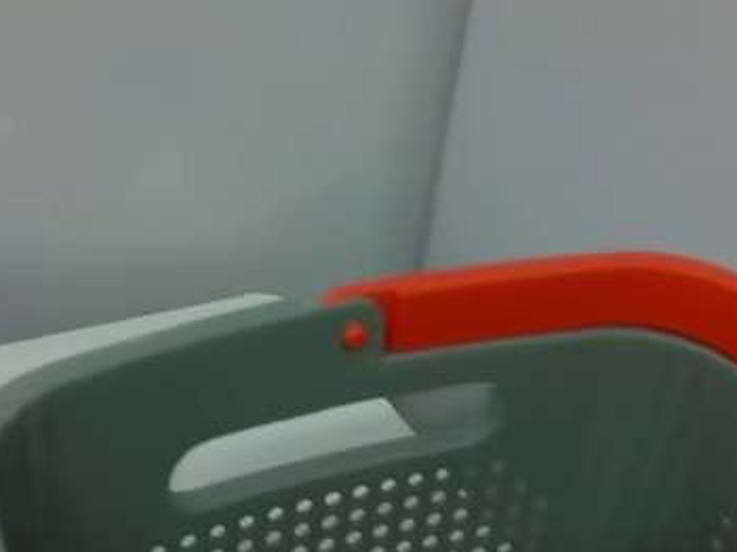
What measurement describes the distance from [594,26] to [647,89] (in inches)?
1.88

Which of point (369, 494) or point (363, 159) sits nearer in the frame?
point (369, 494)

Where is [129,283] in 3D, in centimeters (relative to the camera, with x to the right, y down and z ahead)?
(-13.8, 0.4, 73.3)

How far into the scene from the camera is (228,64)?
2.240ft

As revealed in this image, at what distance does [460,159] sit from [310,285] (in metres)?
0.123

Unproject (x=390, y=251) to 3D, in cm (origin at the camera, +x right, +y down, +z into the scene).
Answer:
(1.4, -1.5, 80.4)

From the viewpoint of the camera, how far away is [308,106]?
0.719 metres

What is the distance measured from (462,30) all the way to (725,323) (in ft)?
1.189

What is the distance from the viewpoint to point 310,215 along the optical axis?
762mm

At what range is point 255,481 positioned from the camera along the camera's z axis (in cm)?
40.0

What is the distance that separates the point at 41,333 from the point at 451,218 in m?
0.251

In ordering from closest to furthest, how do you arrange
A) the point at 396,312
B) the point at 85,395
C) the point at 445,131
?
1. the point at 85,395
2. the point at 396,312
3. the point at 445,131

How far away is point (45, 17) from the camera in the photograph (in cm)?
62.7

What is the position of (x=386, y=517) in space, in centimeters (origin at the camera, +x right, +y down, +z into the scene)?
(0.6, 8.2, 43.1)

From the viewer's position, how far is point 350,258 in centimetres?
79.5

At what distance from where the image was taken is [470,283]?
0.395 metres

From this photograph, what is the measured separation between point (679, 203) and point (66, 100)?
307mm

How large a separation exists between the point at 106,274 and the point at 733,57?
360 millimetres

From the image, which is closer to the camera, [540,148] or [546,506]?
[546,506]

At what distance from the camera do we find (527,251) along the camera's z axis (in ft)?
2.311

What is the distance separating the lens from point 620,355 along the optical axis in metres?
0.426

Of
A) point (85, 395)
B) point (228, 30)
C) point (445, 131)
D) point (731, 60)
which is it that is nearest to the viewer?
point (85, 395)

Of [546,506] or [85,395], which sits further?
[546,506]
